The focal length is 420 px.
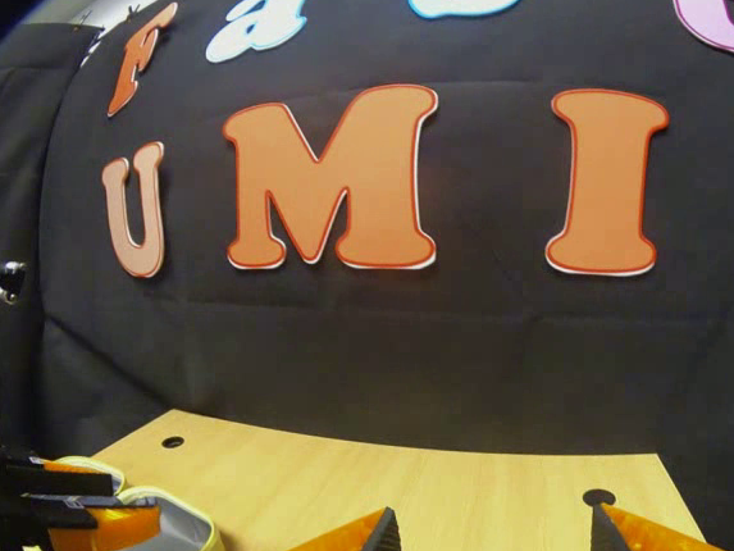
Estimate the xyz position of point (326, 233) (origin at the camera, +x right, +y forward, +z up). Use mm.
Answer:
(-64, 625, 72)

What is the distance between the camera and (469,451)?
660 millimetres

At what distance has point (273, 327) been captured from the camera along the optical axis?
719 millimetres

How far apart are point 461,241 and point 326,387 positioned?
38.1 cm

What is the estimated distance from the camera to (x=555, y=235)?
1.715ft

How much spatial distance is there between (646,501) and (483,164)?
61.9 cm

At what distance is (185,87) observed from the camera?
67.8cm

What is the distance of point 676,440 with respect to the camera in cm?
51.7

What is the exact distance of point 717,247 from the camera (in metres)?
0.442

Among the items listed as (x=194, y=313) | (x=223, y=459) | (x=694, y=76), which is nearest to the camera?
(x=694, y=76)

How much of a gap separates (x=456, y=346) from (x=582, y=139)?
15.55 inches

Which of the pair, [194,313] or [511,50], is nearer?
[511,50]

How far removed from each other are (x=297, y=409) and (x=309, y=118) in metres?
0.586

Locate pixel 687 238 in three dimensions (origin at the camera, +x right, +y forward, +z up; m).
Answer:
(0.445, 0.459, 0.079)

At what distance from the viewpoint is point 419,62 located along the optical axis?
53.0 centimetres

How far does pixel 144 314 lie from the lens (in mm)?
839

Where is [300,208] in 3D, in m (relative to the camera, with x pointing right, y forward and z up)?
(-0.106, 0.627, 0.118)

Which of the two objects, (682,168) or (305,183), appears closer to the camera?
(682,168)

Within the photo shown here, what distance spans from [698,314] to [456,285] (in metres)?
0.381

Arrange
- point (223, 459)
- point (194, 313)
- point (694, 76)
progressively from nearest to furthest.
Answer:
point (694, 76)
point (223, 459)
point (194, 313)

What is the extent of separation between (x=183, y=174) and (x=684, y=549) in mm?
835

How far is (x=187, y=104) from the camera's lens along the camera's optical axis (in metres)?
0.678

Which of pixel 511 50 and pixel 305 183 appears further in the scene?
pixel 305 183
